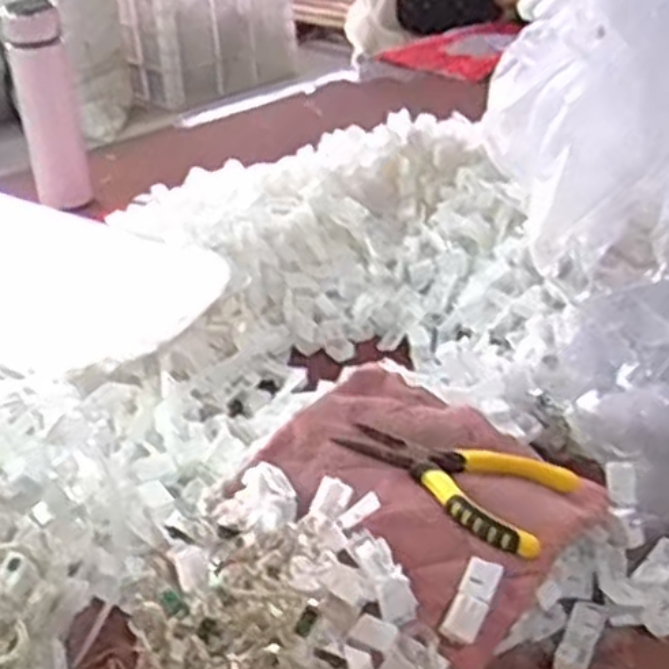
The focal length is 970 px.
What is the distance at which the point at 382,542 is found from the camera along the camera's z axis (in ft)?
1.865

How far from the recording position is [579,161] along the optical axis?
2.951 feet

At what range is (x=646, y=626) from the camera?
590mm

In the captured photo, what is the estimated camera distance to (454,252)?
96.0 centimetres

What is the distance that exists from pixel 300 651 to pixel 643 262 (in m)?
0.502

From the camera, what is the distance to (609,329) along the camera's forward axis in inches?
26.99

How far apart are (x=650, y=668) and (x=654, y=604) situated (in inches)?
1.81

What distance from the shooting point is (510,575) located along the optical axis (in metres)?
0.574

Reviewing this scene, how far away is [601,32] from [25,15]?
0.614m

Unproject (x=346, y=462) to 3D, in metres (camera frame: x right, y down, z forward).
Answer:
(0.008, 0.086, 0.639)

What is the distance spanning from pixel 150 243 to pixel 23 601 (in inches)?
16.66

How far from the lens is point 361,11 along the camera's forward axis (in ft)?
6.546

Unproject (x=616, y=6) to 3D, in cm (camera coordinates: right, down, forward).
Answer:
(22.5, -26.1, 81.2)

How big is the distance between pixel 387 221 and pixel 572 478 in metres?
0.445

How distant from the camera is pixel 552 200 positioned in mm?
896

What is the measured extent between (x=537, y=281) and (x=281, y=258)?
0.238 metres

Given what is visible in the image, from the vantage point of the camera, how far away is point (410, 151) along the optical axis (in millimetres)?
1047

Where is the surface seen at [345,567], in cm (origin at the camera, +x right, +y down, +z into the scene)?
(0.6, 13.7, 56.0)
